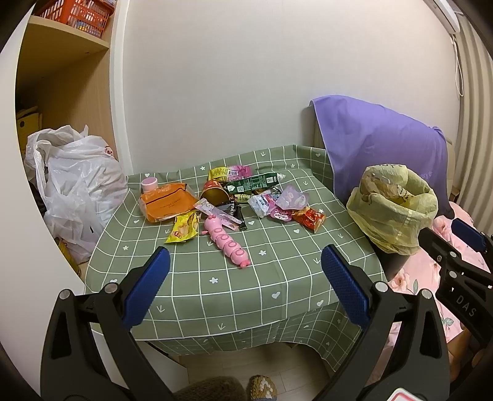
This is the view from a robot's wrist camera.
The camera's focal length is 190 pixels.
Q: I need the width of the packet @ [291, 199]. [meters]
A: Somewhere near 0.067 m.
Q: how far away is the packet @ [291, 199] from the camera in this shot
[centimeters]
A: Depth: 46.3 cm.
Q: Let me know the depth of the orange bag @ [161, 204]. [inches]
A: Somewhere near 17.5 in.
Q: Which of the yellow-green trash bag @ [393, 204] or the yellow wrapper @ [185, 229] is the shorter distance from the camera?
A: It's the yellow-green trash bag.
